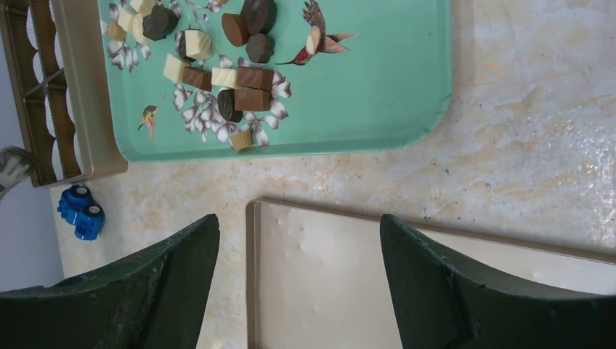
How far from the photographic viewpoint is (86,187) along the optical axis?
21.78 inches

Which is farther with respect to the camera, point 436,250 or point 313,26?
point 313,26

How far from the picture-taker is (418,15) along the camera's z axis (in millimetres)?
235

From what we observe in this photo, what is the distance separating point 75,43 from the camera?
0.425 metres

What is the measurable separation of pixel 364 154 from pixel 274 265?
0.161m

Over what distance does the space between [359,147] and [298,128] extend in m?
0.067

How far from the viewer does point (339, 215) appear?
0.292 metres

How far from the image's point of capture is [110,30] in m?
0.430

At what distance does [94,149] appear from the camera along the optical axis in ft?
1.443

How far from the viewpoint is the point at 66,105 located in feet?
1.620

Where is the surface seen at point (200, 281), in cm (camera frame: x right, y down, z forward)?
(-4.1, 4.0, 11.9)

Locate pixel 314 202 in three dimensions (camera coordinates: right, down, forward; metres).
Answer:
(0.006, 0.025, 0.309)

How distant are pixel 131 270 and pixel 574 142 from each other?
25.2cm

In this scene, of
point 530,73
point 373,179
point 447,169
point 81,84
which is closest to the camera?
point 530,73

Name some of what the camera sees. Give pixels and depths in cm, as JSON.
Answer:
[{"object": "tan lid", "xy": [341, 283], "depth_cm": 30.2}]

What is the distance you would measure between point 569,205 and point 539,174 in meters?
0.027

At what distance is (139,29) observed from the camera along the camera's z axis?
1.288 ft
